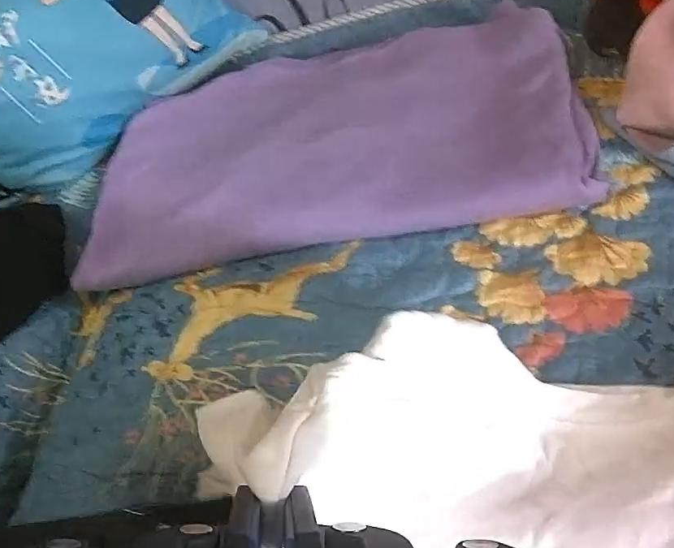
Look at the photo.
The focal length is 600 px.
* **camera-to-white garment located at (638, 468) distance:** 230 mm
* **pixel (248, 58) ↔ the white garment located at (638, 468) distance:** 552 mm
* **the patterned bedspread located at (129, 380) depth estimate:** 385 mm
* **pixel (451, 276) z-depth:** 355 mm
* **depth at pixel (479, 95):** 439 mm
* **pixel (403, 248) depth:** 380 mm
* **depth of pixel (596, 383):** 289 mm
